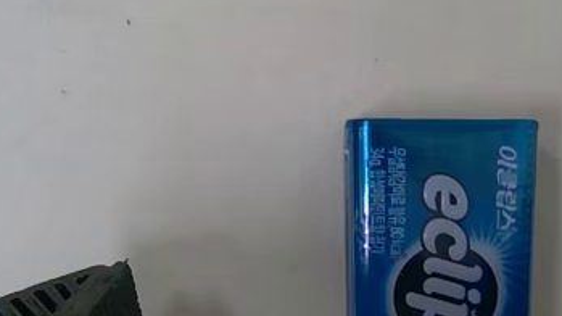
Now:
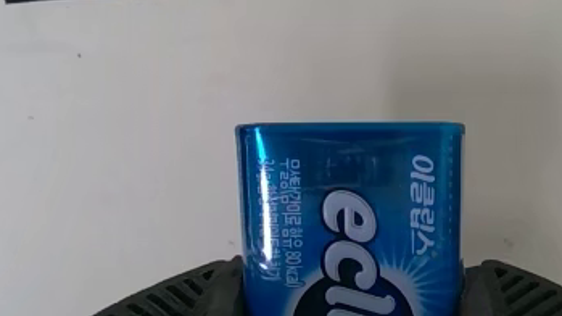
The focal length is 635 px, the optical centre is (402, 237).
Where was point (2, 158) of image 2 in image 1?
[24, 140]
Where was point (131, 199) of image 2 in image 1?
[174, 201]
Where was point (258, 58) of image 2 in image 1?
[345, 43]
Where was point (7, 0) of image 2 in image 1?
out of view
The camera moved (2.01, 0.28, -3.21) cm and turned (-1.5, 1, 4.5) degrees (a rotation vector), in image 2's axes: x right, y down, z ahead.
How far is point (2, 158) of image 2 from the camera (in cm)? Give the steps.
Match in image 1: (24, 140)
Lens distortion: small
Without the rotation = (24, 140) rotated by (1.5, -1, -4.5) degrees = (0, 153)
Parallax in y = 153 - 158 = -5 px, too small to triangulate
Depth ≈ 16.5 cm
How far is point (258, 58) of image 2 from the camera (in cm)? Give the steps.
Match in image 1: (345, 43)
Lens distortion: small
Without the rotation = (345, 43) rotated by (1.5, -1, -4.5) degrees = (317, 30)
Parallax in x = 317 - 258 = 59 px
Pixels from centre = 317 - 402 = -85 px
Depth = (focal length · move right - pixels from centre · move ahead) / parallax = (635 · 2.01 - (-85) · (-3.21)) / 59 = (1276.35 - 272.85) / 59 = 1003.5 / 59 = 17.0 cm
